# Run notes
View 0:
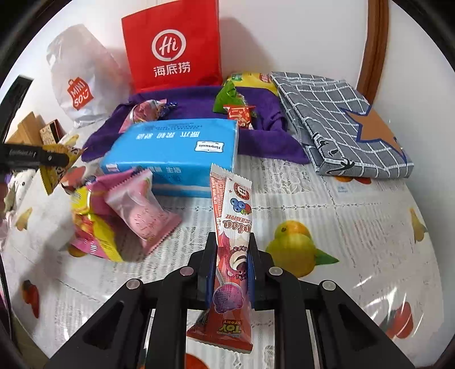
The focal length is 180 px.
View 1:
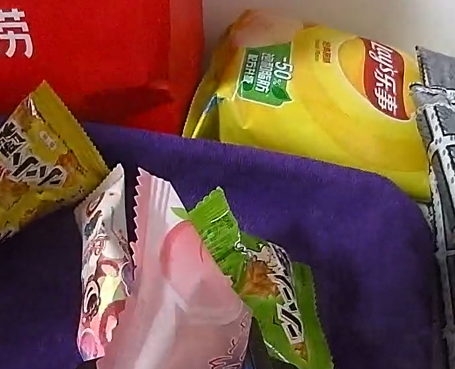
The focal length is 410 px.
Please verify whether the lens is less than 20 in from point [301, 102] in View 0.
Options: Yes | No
Yes
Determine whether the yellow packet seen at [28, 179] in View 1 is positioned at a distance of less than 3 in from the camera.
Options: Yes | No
No
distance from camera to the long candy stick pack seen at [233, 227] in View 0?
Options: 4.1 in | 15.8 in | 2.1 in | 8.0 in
4.1 in
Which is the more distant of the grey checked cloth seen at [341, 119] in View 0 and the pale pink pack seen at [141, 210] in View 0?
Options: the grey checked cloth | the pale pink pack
the grey checked cloth
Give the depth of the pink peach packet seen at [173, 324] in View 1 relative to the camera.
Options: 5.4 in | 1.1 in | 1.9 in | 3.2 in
3.2 in
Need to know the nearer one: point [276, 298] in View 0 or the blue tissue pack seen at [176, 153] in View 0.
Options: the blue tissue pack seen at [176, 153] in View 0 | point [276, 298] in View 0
point [276, 298] in View 0
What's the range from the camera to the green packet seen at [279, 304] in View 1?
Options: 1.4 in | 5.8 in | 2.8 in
5.8 in
